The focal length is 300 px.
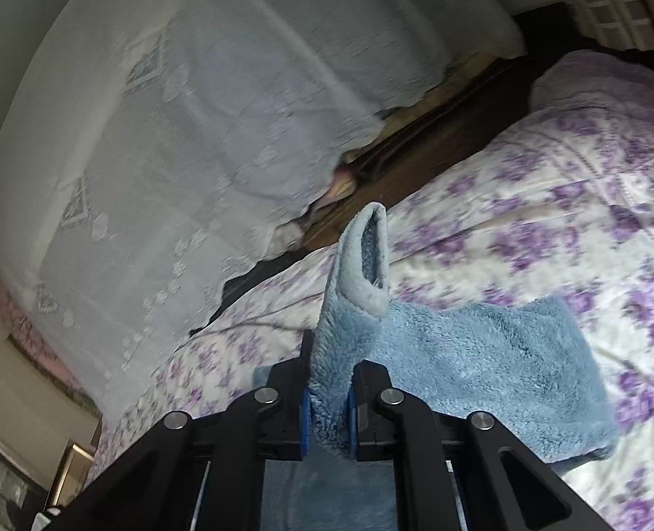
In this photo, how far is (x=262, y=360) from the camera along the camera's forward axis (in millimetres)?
466

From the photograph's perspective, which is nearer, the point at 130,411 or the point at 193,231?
the point at 193,231

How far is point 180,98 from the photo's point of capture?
0.514 metres

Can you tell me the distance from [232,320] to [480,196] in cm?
54.0

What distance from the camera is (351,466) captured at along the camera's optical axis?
0.208 metres

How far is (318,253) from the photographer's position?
1.780 feet

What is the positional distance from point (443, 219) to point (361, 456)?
0.317 m

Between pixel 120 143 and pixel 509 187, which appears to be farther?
pixel 120 143

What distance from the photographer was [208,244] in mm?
702

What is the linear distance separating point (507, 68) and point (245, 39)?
553 millimetres

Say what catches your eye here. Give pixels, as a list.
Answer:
- flowered sheet (589, 206)

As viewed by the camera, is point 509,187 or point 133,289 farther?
point 133,289

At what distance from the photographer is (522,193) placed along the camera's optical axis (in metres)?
0.258

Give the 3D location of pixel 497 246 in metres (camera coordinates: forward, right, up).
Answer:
(0.267, 0.176, 0.020)

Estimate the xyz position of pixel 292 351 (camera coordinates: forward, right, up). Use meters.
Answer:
(0.422, -0.051, -0.128)

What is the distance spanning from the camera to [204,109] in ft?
1.724

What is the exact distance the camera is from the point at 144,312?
777 millimetres
